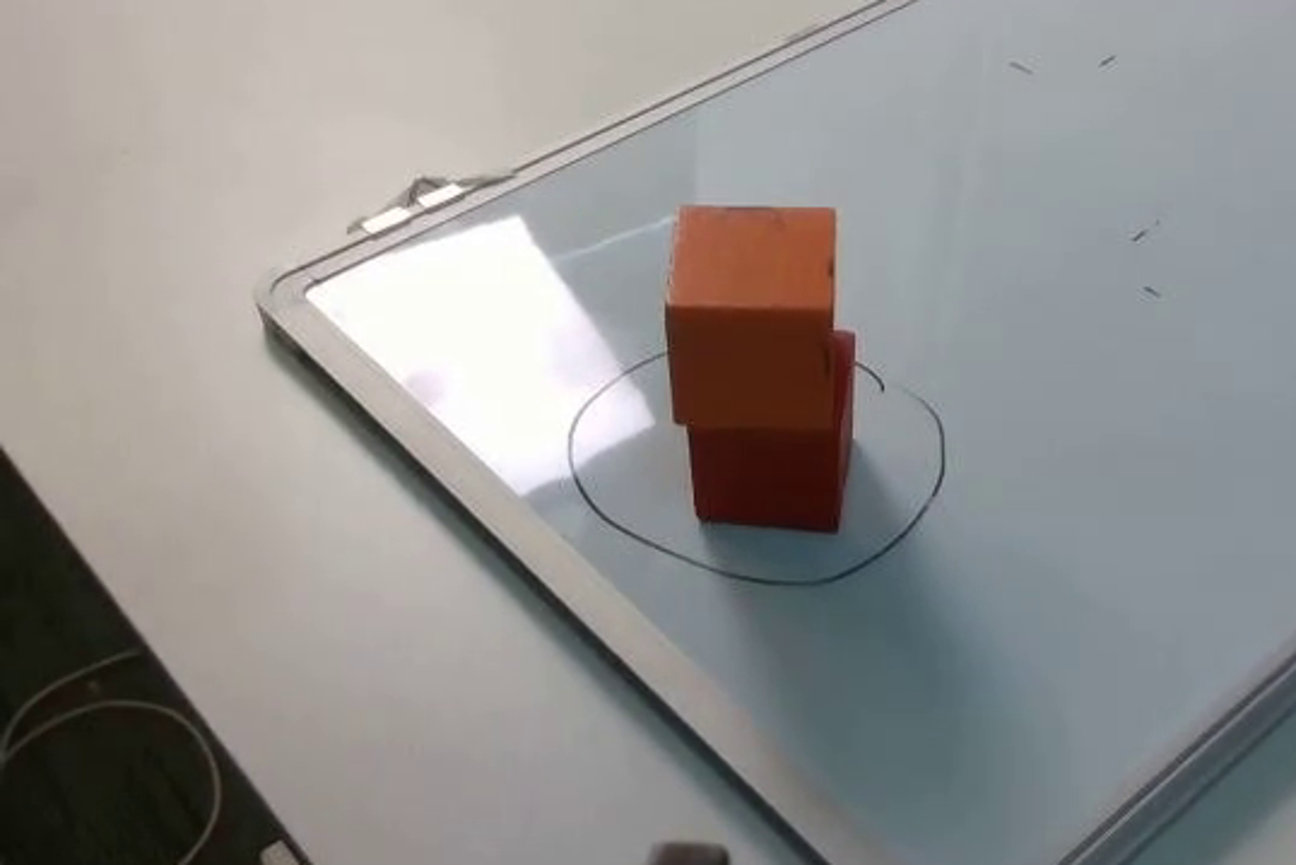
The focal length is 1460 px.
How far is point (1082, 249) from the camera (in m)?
0.608
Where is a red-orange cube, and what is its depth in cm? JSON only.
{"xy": [774, 468], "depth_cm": 48.2}
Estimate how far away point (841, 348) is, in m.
0.468
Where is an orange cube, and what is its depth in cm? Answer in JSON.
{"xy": [755, 314], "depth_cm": 43.1}
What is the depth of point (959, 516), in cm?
51.1
